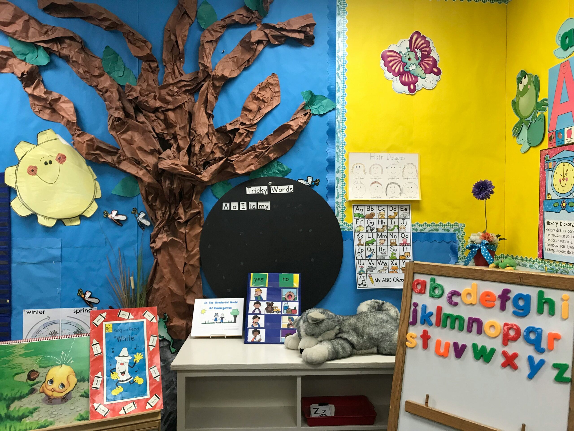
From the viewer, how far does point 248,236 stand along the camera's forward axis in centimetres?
204

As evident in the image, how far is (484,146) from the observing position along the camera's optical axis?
215 cm

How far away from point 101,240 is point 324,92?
144 centimetres

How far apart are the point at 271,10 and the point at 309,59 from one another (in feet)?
1.10

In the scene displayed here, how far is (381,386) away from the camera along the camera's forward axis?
2020mm

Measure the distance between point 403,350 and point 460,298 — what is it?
279 mm

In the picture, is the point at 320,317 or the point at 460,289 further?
the point at 320,317

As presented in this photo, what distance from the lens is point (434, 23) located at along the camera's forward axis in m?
2.14

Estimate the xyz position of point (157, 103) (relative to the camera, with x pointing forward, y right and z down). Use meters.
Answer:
(1.96, -0.67, -0.58)

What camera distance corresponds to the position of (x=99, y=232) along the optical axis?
1.99m

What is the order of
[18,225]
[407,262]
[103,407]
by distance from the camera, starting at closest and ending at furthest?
[103,407]
[407,262]
[18,225]

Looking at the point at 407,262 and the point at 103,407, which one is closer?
the point at 103,407

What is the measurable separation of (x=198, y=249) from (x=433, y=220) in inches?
51.5

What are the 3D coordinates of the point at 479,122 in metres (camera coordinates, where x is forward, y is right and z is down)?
(2.15, 1.10, -0.53)

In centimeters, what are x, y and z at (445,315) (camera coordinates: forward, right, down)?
(131, 55, 35)

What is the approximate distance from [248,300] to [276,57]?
132cm

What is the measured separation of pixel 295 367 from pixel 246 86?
1449mm

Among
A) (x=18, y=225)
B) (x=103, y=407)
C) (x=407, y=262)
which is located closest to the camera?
(x=103, y=407)

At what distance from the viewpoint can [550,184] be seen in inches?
70.9

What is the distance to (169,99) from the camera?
78.0 inches

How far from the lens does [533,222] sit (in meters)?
1.90

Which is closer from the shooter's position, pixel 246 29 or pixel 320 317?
pixel 320 317

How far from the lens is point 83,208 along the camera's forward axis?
1.97 meters
